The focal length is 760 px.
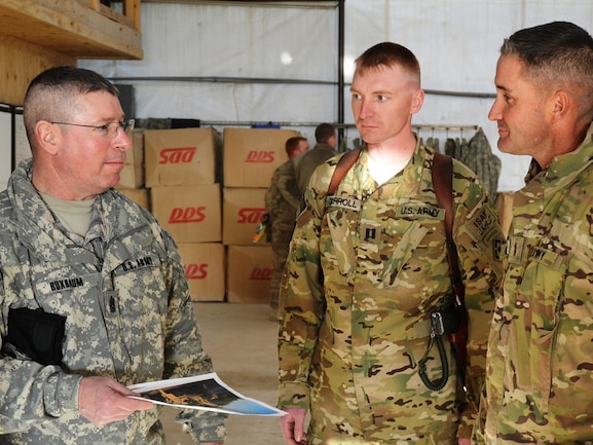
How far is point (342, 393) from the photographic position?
87.9 inches

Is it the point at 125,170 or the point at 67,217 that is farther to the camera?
the point at 125,170

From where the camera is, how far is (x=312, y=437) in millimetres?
2318

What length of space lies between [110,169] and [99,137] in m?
0.09

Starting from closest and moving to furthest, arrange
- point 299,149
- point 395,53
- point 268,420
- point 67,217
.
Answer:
point 67,217 → point 395,53 → point 268,420 → point 299,149

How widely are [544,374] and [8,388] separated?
112cm

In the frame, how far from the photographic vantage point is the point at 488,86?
29.0ft

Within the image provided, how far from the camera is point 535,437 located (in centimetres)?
155

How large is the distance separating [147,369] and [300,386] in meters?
0.60

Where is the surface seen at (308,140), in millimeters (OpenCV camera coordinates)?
(144, -953, 8867)

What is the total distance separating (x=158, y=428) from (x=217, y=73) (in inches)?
285

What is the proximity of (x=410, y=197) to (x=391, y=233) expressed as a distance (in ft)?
0.40

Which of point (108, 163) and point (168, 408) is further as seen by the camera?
point (168, 408)

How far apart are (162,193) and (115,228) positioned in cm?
684

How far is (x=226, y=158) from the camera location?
8.56 metres

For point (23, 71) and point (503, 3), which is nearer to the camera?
point (23, 71)

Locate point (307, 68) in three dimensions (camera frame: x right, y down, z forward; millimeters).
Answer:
(132, -1792, 8891)

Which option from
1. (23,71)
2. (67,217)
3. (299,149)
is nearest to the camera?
(67,217)

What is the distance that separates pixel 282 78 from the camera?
8.88 meters

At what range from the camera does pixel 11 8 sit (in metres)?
4.75

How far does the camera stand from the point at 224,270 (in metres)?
8.74

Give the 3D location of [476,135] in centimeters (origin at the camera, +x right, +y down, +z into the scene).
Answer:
(199, -97, 841)

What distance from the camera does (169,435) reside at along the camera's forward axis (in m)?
4.36
